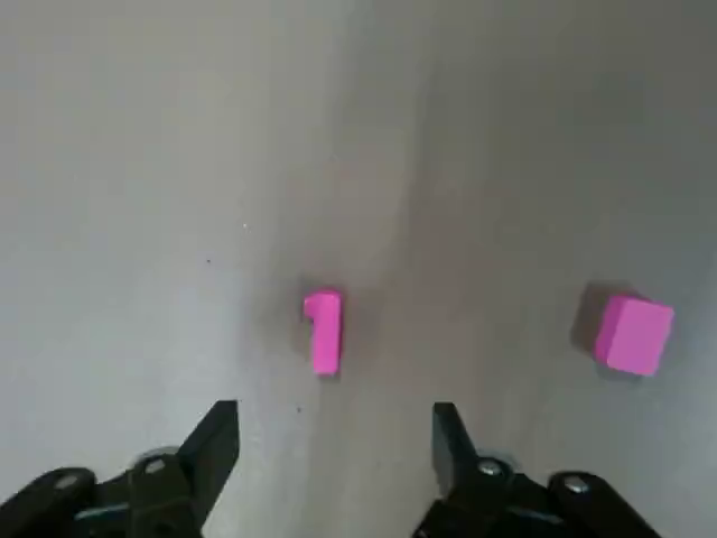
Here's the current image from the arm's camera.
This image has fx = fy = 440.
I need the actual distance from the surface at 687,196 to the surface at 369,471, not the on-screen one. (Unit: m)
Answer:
approx 0.198 metres
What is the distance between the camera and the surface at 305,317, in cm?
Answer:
It's roughly 20.8 centimetres from the lens.
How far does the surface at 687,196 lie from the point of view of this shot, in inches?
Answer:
Estimated at 7.7 inches.
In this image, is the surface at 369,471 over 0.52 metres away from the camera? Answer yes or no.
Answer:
No.
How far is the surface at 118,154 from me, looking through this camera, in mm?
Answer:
Estimated at 199 millimetres.
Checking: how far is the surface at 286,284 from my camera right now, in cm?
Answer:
The surface at 286,284 sits about 20.6 centimetres away.
